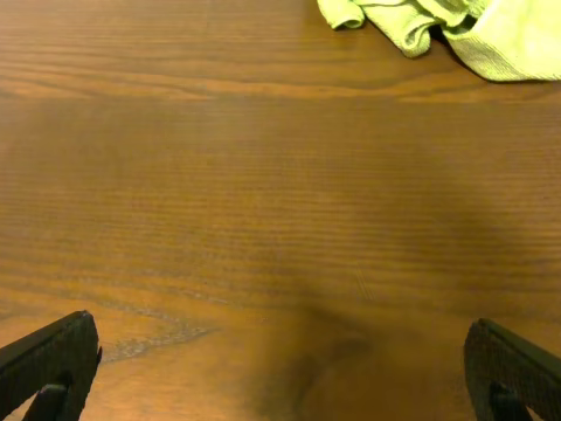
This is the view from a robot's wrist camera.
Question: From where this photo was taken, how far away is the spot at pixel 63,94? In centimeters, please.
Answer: Roughly 31.4 centimeters from the viewpoint.

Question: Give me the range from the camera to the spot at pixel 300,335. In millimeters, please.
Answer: Close to 197 millimeters.

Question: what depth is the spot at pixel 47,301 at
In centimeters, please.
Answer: Somewhere near 21.5 centimeters.

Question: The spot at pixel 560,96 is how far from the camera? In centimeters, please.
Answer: Approximately 27.8 centimeters.

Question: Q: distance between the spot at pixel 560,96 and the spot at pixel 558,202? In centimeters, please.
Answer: Looks like 10.0 centimeters.

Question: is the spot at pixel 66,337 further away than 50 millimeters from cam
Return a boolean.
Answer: True

